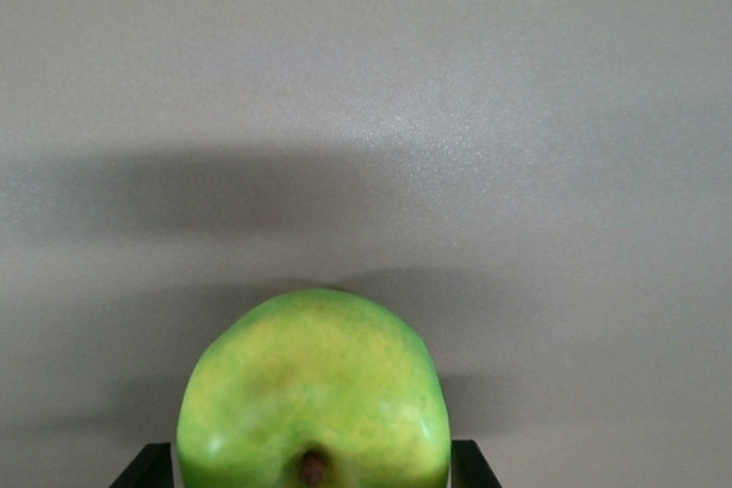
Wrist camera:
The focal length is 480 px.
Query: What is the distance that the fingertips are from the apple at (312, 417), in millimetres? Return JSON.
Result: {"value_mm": 51}
